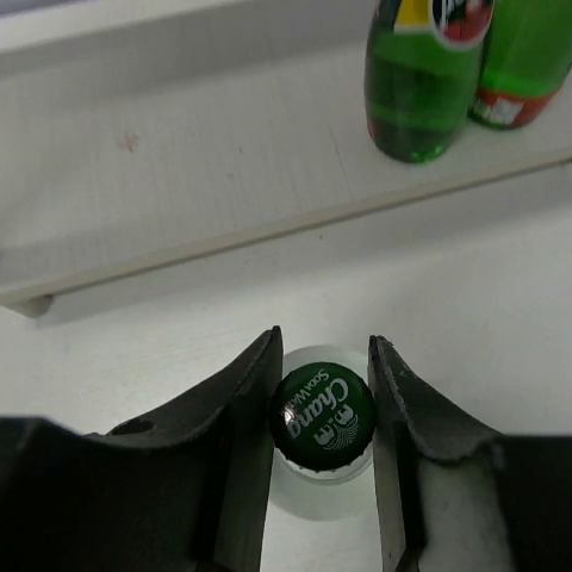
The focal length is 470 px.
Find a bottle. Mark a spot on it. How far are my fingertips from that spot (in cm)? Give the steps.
Where the fingertips would meet: at (327, 344), depth ≈ 14.9 cm
Bottle: at (426, 42), depth ≈ 22.2 cm
Ahead = object depth − fingertip depth = 22.2 − 14.9 = 7.3 cm
Right of the fingertips ≈ 4.4 cm
Down from the fingertips ≈ -13.6 cm
Distance = √(ahead² + right² + down²) = √(7.3² + 4.4² + (-13.6)²) = 16.1 cm
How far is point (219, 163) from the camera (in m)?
0.318
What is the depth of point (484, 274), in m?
0.362
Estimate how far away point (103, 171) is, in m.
0.317
